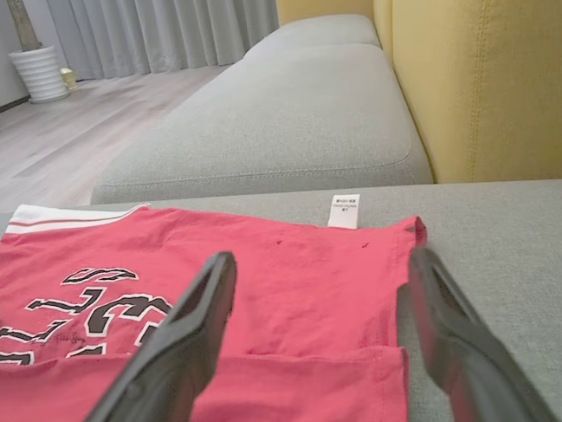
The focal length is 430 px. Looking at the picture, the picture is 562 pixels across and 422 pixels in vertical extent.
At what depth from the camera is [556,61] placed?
1.523ft

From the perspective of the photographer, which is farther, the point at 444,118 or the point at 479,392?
the point at 444,118

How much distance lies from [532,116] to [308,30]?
1769 millimetres

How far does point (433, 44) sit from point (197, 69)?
3424mm

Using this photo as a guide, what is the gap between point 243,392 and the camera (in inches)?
8.76

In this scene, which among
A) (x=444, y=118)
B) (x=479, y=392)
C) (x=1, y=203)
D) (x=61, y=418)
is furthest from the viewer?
(x=1, y=203)

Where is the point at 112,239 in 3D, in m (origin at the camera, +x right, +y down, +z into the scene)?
(-0.156, 0.027, 0.407)

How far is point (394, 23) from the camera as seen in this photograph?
1.348 metres

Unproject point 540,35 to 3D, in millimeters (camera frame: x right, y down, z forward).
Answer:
(290, -196, 458)

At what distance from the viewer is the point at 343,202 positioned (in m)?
0.432

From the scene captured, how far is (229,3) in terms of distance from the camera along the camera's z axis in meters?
3.614

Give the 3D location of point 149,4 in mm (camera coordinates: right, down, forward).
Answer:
(-1101, -1734, 3742)

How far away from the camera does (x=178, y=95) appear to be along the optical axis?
2954 mm

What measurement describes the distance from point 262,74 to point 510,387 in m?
1.143

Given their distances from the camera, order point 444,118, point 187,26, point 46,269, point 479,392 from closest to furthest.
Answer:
point 479,392 → point 46,269 → point 444,118 → point 187,26

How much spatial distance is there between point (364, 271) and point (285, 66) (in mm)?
1007

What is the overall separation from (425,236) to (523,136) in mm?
279

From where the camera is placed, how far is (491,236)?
0.338 metres

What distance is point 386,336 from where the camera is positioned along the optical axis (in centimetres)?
23.2

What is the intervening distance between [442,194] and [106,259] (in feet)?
1.067

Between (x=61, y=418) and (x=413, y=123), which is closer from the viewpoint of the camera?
(x=61, y=418)

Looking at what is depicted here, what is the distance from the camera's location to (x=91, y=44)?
3966 millimetres

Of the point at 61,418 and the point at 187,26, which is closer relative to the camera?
the point at 61,418
